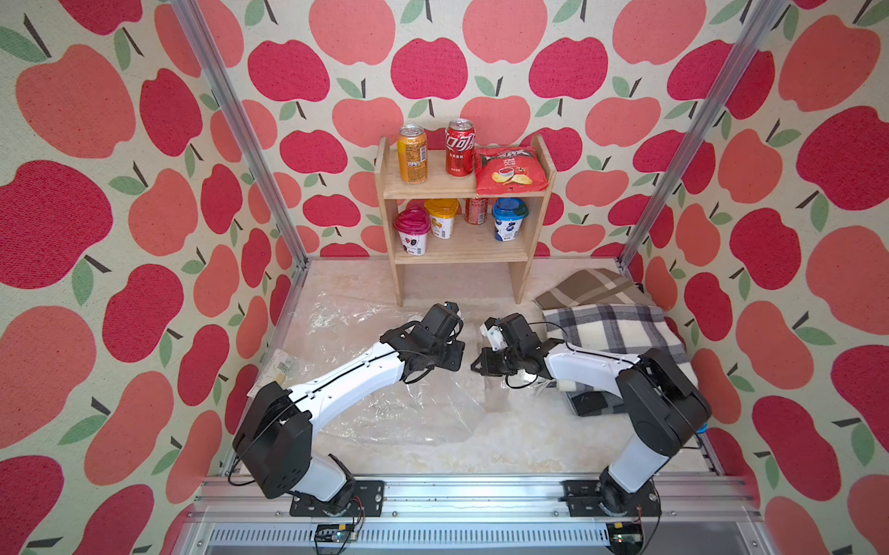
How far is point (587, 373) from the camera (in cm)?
58.6
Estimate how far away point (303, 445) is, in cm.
43.0
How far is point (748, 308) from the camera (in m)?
0.762
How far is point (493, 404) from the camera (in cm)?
90.0
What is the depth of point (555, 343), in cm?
69.4
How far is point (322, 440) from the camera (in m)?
0.837
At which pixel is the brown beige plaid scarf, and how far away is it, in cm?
(594, 284), 110.0 cm
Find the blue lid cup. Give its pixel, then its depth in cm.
(509, 214), 92.5 cm
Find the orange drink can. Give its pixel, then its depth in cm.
(412, 139), 71.9 cm
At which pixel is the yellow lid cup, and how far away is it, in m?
(442, 212), 0.924 m
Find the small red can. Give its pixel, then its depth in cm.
(476, 210), 98.0 cm
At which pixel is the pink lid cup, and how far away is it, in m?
(412, 225), 0.876 m
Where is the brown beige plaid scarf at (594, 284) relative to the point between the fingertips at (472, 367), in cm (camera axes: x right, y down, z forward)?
41.3, -22.7, 18.6
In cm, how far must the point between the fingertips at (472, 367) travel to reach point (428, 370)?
21.4
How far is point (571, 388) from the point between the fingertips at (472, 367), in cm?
25.7
